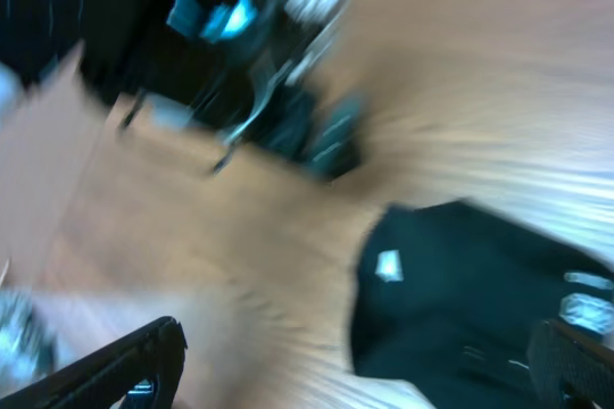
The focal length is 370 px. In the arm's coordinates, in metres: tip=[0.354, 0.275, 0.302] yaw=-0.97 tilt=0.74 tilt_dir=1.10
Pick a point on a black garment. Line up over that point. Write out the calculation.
Black garment: pixel (446, 317)
Going straight down, the gripper lands at: (480, 296)
Error right in the image ≈ -0.034 m
Error up in the image ≈ -0.021 m
Image right, in the arm's axes = (cos(yaw), sin(yaw)) = (cos(-0.97), sin(-0.97)) = (0.565, -0.825)
Image up, in the arm's axes = (-sin(yaw), cos(yaw)) = (0.825, 0.565)
Move = error right × image right + error up × image up = -0.034 × (0.565, -0.825) + (-0.021) × (0.825, 0.565) = (-0.037, 0.016) m
Goal = tip + move = (0.354, 0.275) + (-0.037, 0.016) = (0.317, 0.291) m
Length of the move = √((-0.037)² + 0.016²) = 0.040 m
Lined up before the move (within 0.02 m)? 0.040 ≥ 0.02, so no
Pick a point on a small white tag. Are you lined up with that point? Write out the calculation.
Small white tag: pixel (388, 272)
Going straight down, the gripper lands at: (480, 296)
Error right in the image ≈ -0.098 m
Error up in the image ≈ 0.025 m
Image right, in the arm's axes = (cos(yaw), sin(yaw)) = (cos(-0.97), sin(-0.97)) = (0.565, -0.825)
Image up, in the arm's axes = (-sin(yaw), cos(yaw)) = (0.825, 0.565)
Move = error right × image right + error up × image up = -0.098 × (0.565, -0.825) + 0.025 × (0.825, 0.565) = (-0.035, 0.095) m
Goal = tip + move = (0.354, 0.275) + (-0.035, 0.095) = (0.319, 0.370) m
Length of the move = √((-0.035)² + 0.095²) = 0.101 m
Lined up (within 0.02 m)? 0.101 ≥ 0.02, so no
